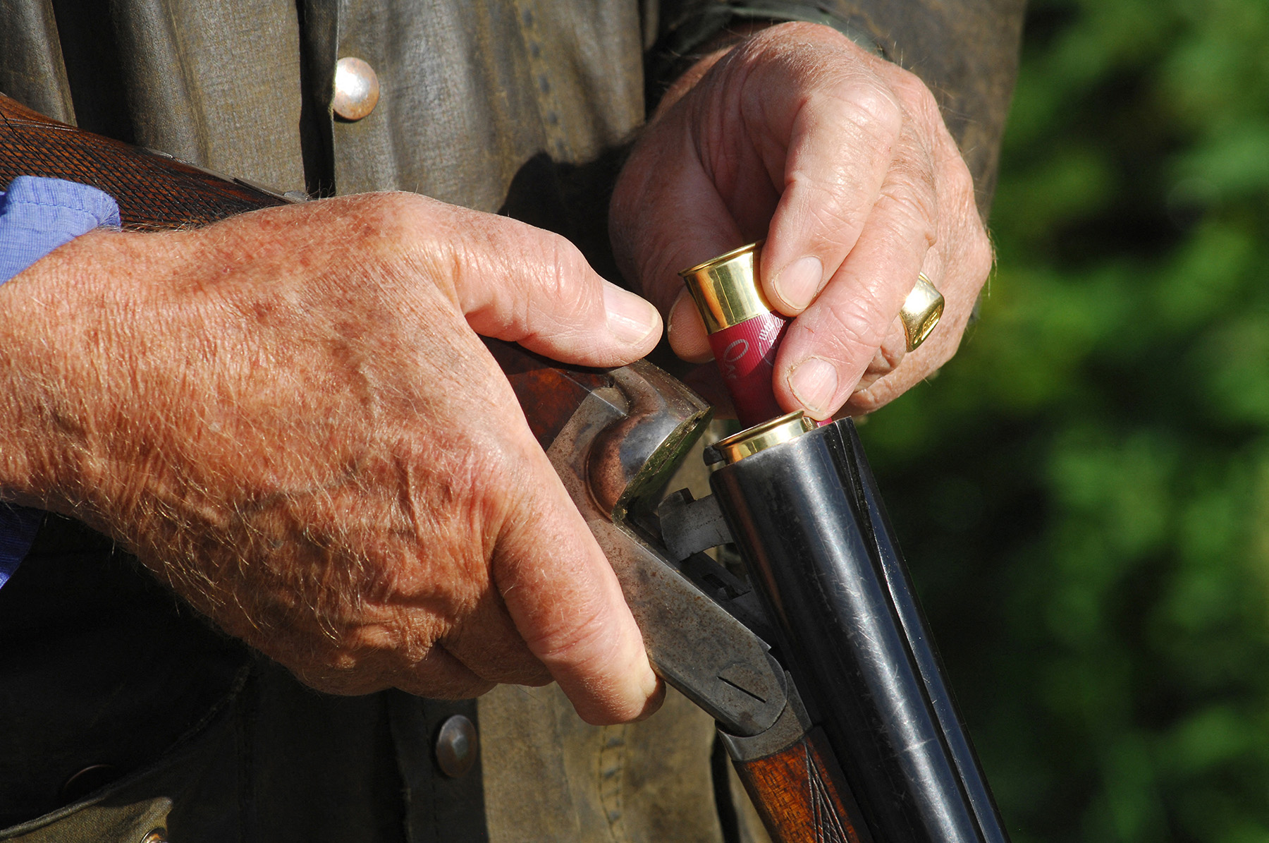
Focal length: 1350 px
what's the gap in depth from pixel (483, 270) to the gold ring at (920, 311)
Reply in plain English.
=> The distance from the camera to the gold ring at (920, 311) exceeds that to pixel (483, 270) by 6.2 centimeters.
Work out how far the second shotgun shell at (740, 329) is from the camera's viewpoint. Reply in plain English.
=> The photo places the second shotgun shell at (740, 329) at a depth of 32.9 centimeters.
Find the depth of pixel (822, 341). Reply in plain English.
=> The estimated depth of pixel (822, 341) from the camera is 33.2 centimeters.
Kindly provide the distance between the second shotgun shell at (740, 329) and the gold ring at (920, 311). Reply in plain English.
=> The distance from the second shotgun shell at (740, 329) to the gold ring at (920, 311) is 6.5 centimeters.
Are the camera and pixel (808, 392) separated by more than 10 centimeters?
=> yes
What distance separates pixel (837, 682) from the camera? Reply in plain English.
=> The distance between the lens and pixel (837, 682) is 31.3 centimeters.
